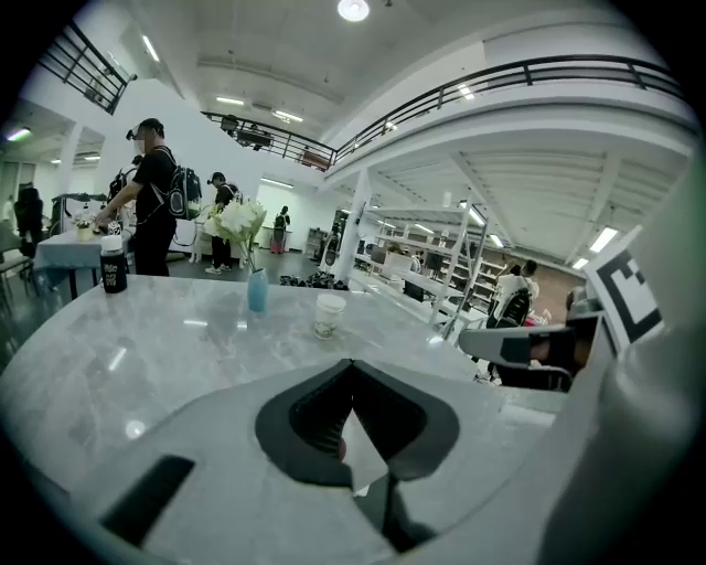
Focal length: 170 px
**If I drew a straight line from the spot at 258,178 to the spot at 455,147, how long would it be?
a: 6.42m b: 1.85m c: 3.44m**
c: 3.44m

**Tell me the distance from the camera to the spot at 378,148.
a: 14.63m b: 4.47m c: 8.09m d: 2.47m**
d: 2.47m

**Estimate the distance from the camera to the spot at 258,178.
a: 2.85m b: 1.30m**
a: 2.85m

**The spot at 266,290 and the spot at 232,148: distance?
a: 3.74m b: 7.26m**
a: 3.74m

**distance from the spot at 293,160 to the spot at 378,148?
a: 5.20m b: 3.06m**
b: 3.06m

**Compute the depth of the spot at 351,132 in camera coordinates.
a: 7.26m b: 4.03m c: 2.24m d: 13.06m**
b: 4.03m

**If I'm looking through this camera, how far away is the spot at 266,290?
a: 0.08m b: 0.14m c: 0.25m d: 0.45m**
d: 0.45m

